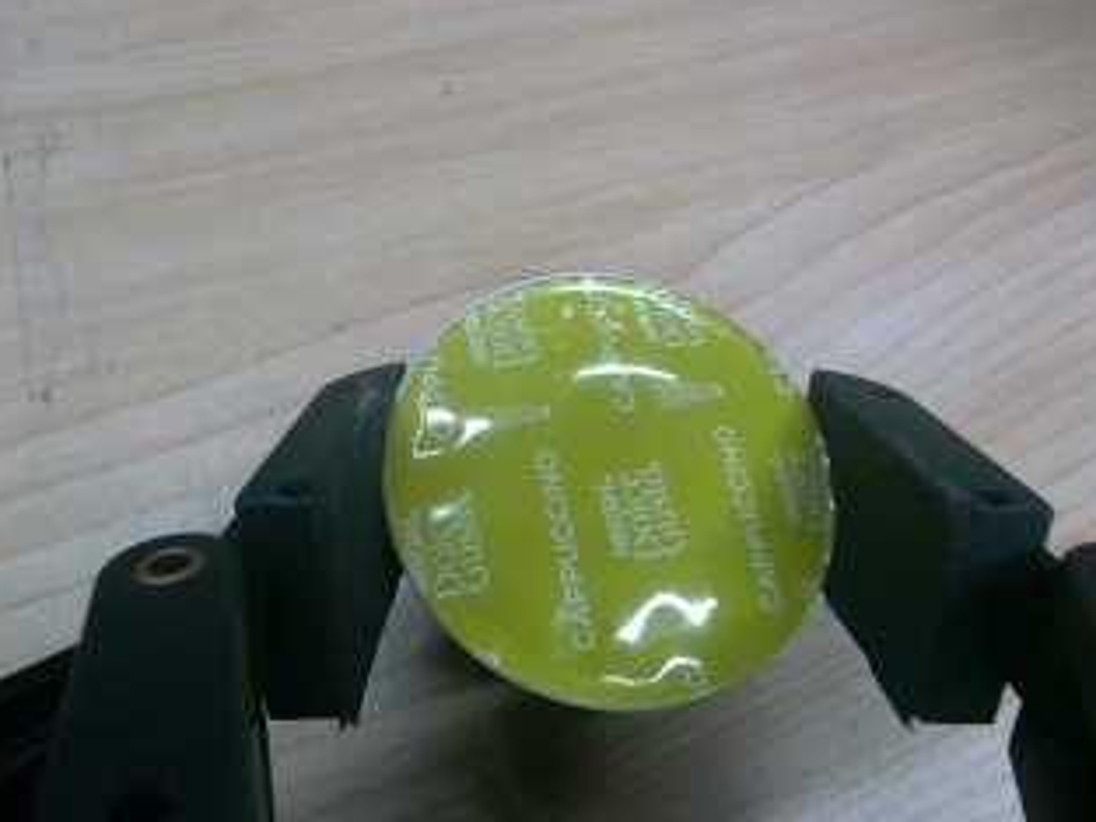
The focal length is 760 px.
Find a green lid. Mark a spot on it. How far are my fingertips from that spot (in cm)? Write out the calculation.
Where the fingertips would meet: at (600, 453), depth ≈ 11.4 cm
Green lid: at (611, 508), depth ≈ 7.9 cm
Ahead = object depth - fingertip depth = 7.9 - 11.4 = -3.5 cm
Right of the fingertips ≈ -0.2 cm
Down from the fingertips ≈ 0.4 cm
Straight-line distance = sqrt(ahead^2 + right^2 + down^2) = sqrt((-3.5)^2 + (-0.2)^2 + 0.4^2) = 3.5 cm
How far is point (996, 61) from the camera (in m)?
0.19
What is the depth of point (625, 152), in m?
0.17
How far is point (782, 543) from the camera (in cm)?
8.0
